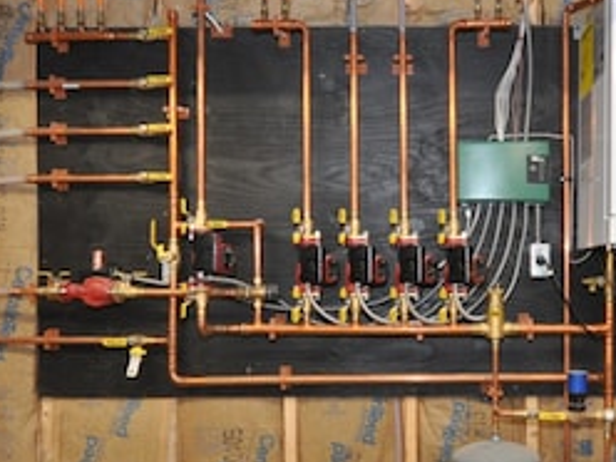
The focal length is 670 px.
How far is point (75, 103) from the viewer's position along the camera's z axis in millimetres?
2669

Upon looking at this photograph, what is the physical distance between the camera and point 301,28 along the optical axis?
8.24ft

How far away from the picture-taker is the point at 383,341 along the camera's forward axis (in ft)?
7.86

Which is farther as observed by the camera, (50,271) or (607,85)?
(50,271)

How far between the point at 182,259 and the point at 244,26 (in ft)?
2.90

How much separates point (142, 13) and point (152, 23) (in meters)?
0.06

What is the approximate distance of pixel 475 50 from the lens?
245 centimetres

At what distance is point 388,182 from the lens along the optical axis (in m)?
2.45

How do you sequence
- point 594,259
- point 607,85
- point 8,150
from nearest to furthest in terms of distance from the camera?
1. point 607,85
2. point 594,259
3. point 8,150

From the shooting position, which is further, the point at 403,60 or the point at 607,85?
the point at 403,60

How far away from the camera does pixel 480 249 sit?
2362 millimetres

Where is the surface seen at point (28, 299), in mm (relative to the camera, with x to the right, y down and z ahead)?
(-1006, 267, 2637)

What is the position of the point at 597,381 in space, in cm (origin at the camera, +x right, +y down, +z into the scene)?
(105, 54, 224)

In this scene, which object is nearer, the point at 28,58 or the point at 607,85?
the point at 607,85

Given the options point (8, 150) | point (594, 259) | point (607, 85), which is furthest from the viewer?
point (8, 150)

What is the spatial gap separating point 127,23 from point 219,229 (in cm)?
86

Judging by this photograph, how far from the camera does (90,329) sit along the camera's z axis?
101 inches

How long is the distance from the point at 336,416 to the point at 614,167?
1299mm

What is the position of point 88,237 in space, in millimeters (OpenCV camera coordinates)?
(-782, 37, 2612)

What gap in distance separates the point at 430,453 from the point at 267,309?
0.80 metres

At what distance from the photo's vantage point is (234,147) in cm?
255

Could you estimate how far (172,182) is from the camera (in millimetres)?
2505

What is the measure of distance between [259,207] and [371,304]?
54cm
